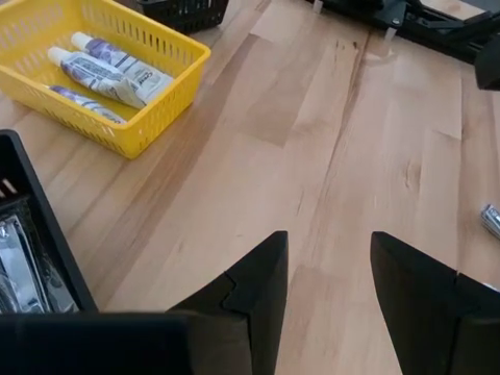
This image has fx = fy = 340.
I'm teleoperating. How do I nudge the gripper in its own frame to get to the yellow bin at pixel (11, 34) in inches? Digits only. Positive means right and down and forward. (-9.6, -3.2, 7.8)
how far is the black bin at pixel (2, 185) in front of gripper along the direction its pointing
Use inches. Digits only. 4.6
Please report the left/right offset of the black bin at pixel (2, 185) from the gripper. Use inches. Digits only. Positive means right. -8.4
